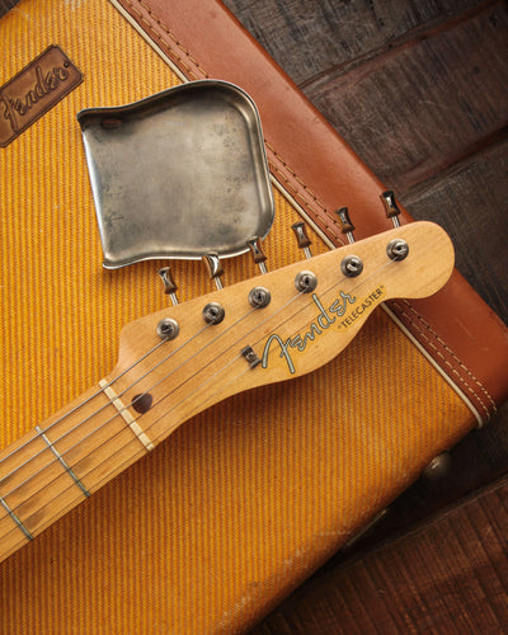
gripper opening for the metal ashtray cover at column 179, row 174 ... 8.7 cm.
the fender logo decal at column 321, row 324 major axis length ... 6.9 cm.
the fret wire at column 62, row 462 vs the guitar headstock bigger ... The guitar headstock.
